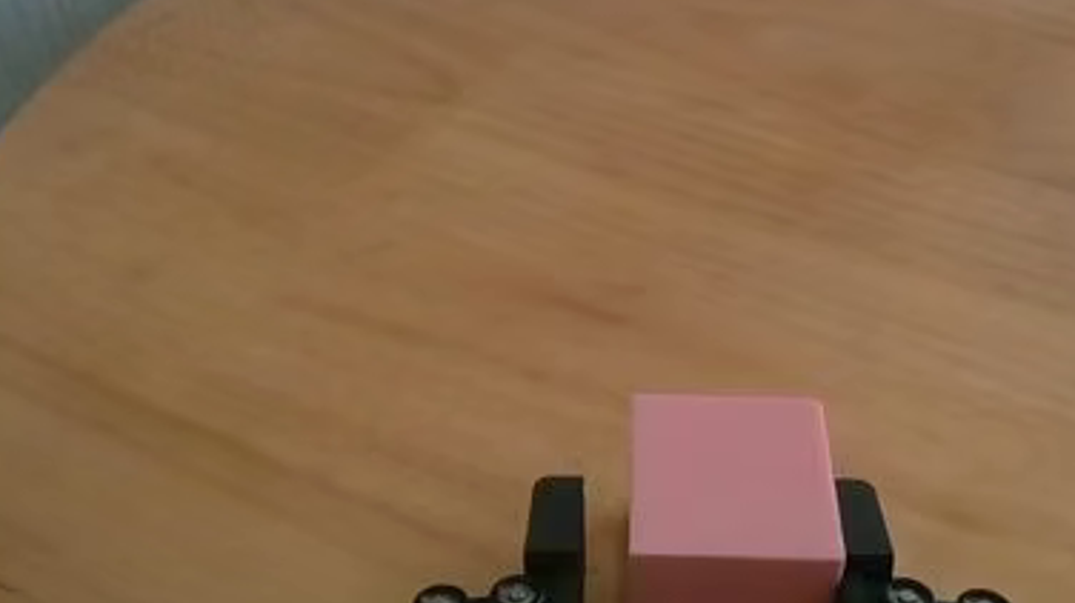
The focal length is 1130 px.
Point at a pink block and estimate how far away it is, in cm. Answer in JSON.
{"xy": [733, 524], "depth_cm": 15.4}
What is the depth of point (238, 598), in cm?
18.0
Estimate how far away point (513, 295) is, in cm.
23.8
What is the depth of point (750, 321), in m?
0.235
